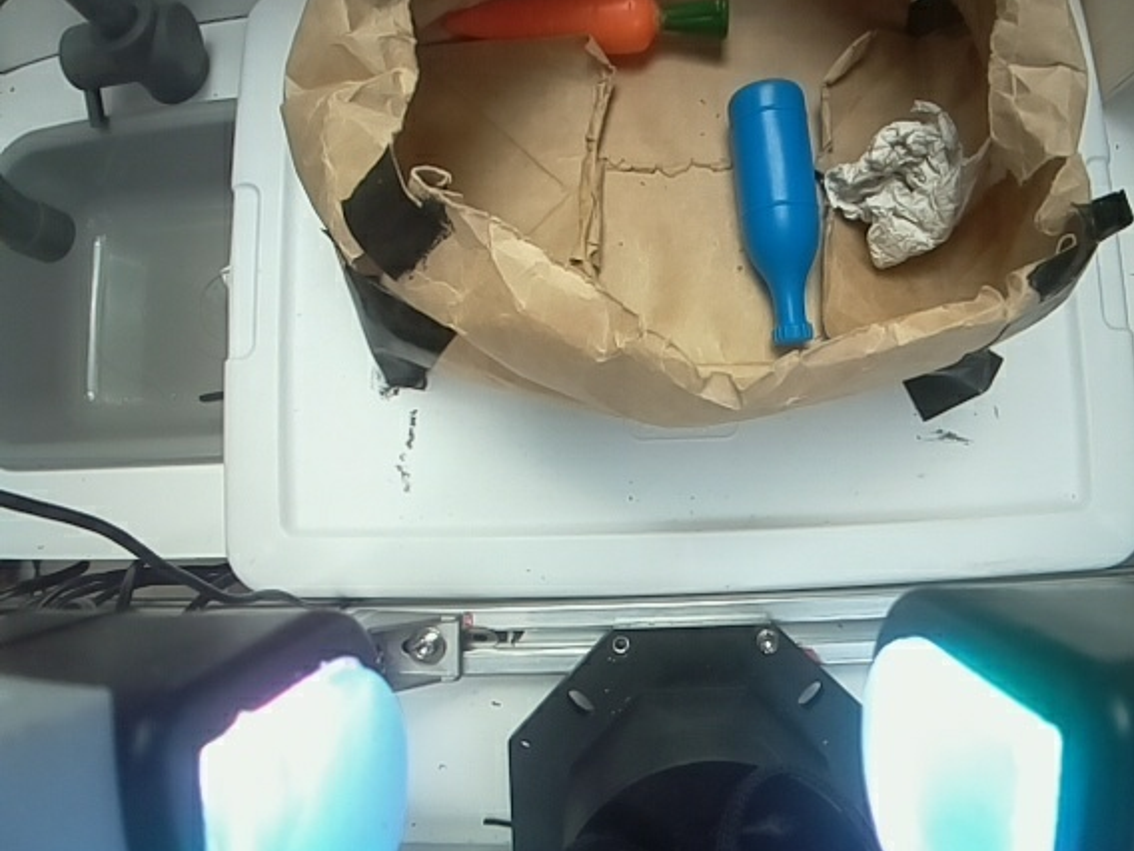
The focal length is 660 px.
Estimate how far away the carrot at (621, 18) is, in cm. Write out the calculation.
Actual span ≈ 12.5 cm
Edge pixels: (444, 18), (725, 18)
Apparent span = 725 - 444 = 281 px
Depth = focal length · actual span / apparent span = 660 · 12.5 / 281 = 29.4 cm
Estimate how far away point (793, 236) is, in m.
0.27
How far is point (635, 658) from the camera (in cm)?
26.7
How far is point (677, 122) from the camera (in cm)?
30.0
